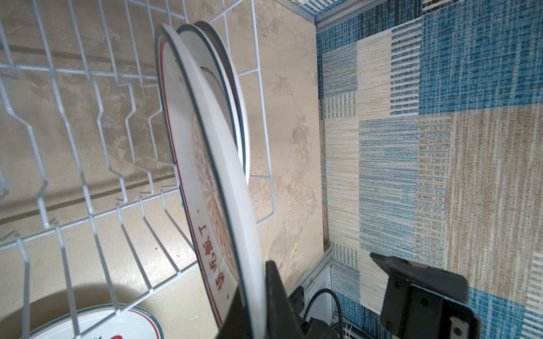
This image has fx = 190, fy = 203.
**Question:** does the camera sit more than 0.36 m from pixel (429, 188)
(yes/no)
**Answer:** yes

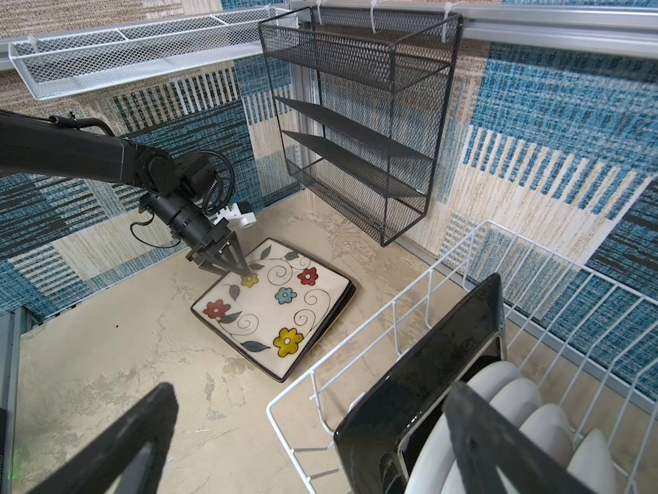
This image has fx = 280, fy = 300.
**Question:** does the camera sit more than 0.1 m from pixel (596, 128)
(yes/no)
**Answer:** yes

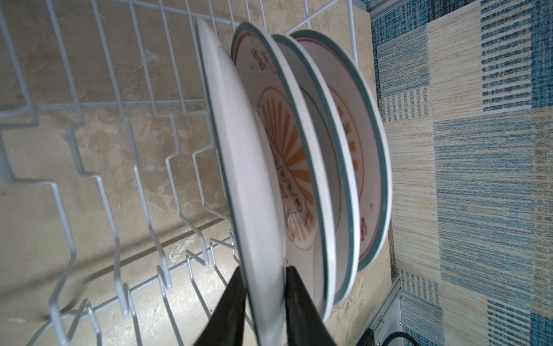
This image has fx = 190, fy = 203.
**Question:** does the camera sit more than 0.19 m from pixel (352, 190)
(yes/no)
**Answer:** no

